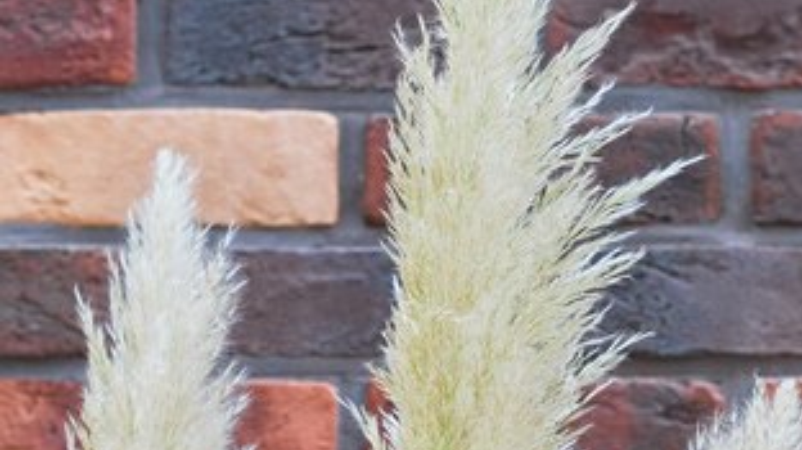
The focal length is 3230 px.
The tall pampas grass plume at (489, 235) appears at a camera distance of 5.3 ft.
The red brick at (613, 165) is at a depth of 6.4 ft.
